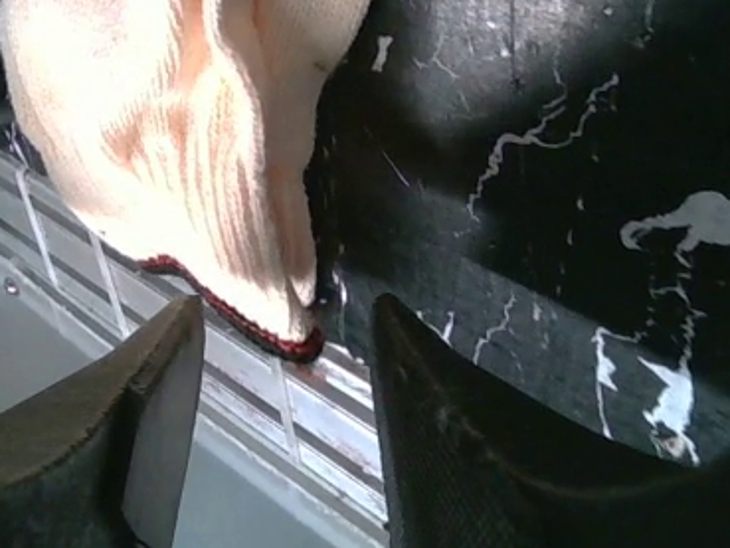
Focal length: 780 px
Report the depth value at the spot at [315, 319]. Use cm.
Looks like 21.0 centimetres.

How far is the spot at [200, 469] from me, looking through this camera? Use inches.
Its depth is about 12.9 inches.

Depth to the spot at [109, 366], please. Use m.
The depth is 0.100 metres.

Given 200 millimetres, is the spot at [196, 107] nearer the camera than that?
yes

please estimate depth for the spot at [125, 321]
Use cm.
Depth: 30.3 centimetres.

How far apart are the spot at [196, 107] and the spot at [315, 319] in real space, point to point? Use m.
approx 0.079 metres

